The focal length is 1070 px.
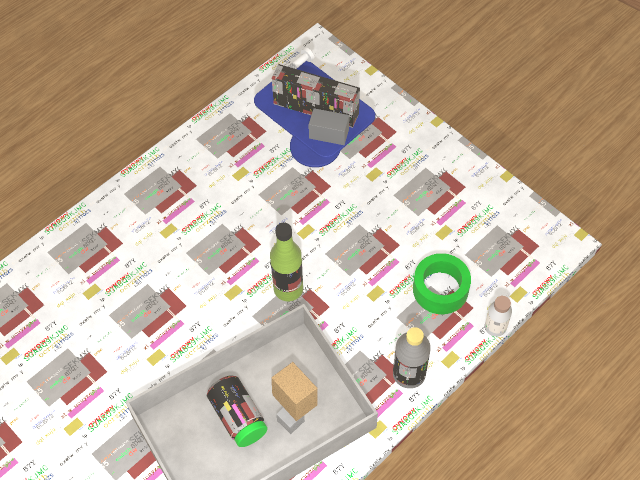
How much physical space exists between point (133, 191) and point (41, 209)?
1046 millimetres

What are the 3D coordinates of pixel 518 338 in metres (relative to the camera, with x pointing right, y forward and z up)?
(0.553, 2.995, -0.274)

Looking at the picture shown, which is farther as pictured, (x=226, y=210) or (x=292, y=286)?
(x=226, y=210)

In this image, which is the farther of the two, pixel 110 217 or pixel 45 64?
pixel 45 64

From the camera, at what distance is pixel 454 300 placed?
6.842 ft

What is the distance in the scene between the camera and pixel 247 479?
1.959 m

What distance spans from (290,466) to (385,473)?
953mm

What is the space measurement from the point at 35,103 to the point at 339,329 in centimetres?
173.1

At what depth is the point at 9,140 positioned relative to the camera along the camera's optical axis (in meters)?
3.355

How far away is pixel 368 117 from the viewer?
2190mm

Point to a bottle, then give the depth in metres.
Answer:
[411,358], 1.937 metres

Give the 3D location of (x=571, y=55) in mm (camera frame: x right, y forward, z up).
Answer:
(818, 3497, 600)

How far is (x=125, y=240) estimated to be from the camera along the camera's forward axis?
221.8 centimetres

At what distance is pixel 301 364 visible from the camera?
207.1 centimetres

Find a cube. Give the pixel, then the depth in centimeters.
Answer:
(288, 421), 197.5 centimeters

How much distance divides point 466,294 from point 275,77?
0.570 m

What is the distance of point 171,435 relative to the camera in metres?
2.002

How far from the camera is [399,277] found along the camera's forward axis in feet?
7.108

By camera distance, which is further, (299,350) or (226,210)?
(226,210)
